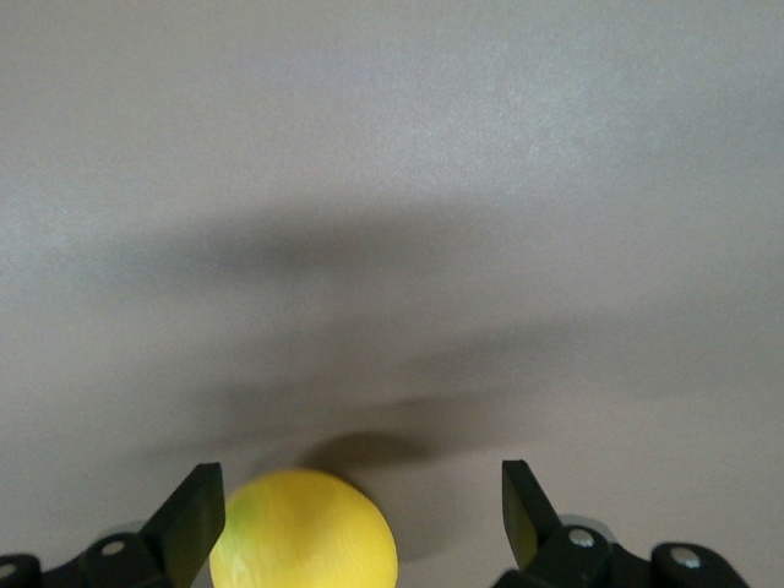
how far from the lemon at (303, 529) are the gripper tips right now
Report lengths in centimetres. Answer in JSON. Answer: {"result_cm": 2.7}
